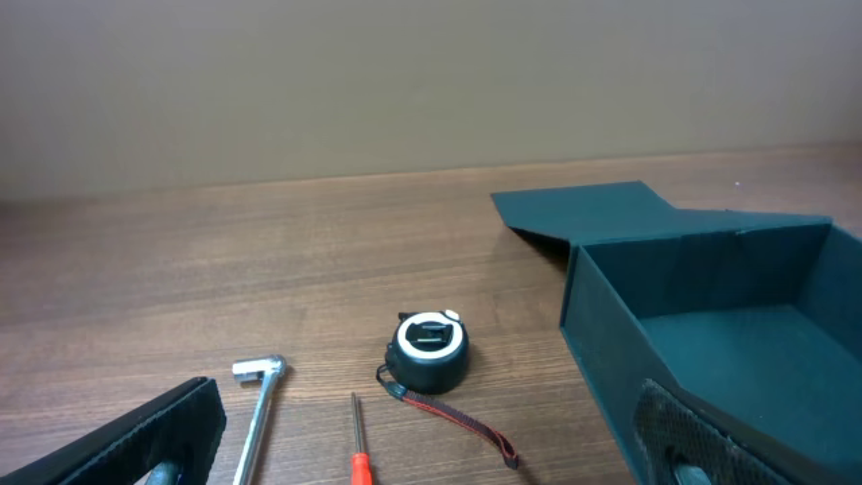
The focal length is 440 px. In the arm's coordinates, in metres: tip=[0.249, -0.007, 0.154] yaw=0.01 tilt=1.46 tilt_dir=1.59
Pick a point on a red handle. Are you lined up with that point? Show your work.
Red handle: pixel (360, 458)
Spot straight below the gripper: below the picture
Error right in the picture ≈ -0.045 m
Error up in the picture ≈ 0.080 m
Picture right, in the arm's axes = (cos(yaw), sin(yaw)) = (cos(0.01), sin(0.01)) = (1.000, 0.010)
Picture up, in the arm's axes = (-sin(yaw), cos(yaw)) = (-0.010, 1.000)
Move = error right · picture right + error up · picture up = -0.045 · (1.000, 0.010) + 0.080 · (-0.010, 1.000) = (-0.046, 0.080) m
Goal = tip + move = (0.249, -0.007) + (-0.046, 0.080) = (0.203, 0.073) m
Length of the move = √((-0.046)² + 0.080²) = 0.092 m
Lined up (within 0.02 m)? 0.092 ≥ 0.02, so no
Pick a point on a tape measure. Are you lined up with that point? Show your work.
Tape measure: pixel (428, 345)
Spot straight below the gripper: below the picture
Error right in the picture ≈ -0.007 m
Error up in the picture ≈ 0.149 m
Picture right, in the arm's axes = (cos(yaw), sin(yaw)) = (cos(0.01), sin(0.01)) = (1.000, 0.010)
Picture up, in the arm's axes = (-sin(yaw), cos(yaw)) = (-0.010, 1.000)
Move = error right · picture right + error up · picture up = -0.007 · (1.000, 0.010) + 0.149 · (-0.010, 1.000) = (-0.008, 0.149) m
Goal = tip + move = (0.249, -0.007) + (-0.008, 0.149) = (0.241, 0.142) m
Length of the move = √((-0.008)² + 0.149²) = 0.149 m
Lined up (within 0.02 m)? 0.149 ≥ 0.02, so no
